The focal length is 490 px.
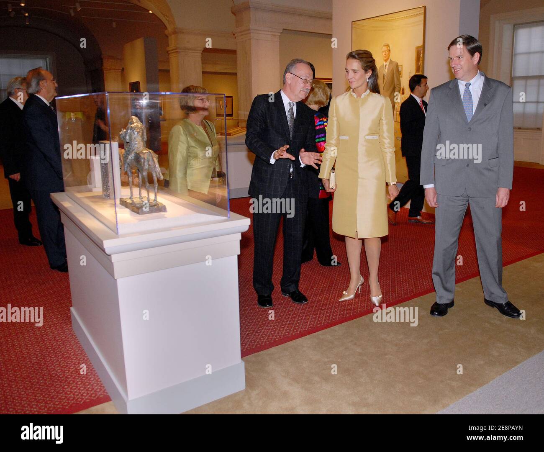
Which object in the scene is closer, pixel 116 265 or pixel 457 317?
pixel 116 265

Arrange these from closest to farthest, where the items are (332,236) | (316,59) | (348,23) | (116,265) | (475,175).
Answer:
(116,265)
(475,175)
(332,236)
(348,23)
(316,59)

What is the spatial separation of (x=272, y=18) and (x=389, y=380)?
30.4ft

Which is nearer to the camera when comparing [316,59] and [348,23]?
[348,23]

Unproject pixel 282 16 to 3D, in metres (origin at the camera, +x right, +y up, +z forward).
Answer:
(0.23, 4.47, 10.45)

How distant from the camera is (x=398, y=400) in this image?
2.51m

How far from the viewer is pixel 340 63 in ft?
26.0

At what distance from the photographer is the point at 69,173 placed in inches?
129

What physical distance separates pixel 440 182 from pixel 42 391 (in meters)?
2.80

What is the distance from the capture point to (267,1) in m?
10.2

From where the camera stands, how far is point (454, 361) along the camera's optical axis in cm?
291

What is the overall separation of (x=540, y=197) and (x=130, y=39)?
14.1 meters

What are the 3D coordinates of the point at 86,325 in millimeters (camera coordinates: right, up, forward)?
(-1169, -626, 3082)

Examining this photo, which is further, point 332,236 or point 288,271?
point 332,236

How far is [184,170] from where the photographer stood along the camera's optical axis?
2.56 metres

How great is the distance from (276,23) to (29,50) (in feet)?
38.3

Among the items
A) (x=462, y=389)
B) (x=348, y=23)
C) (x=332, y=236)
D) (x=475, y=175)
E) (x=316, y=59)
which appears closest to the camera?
(x=462, y=389)

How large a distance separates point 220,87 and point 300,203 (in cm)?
1538

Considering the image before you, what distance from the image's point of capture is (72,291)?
11.2ft

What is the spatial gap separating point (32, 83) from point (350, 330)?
3.40m

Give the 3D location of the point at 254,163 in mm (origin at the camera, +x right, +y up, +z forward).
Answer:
(-128, 461, 3607)

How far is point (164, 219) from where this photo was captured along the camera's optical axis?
7.83 feet

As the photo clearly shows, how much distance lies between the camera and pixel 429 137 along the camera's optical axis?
339 centimetres
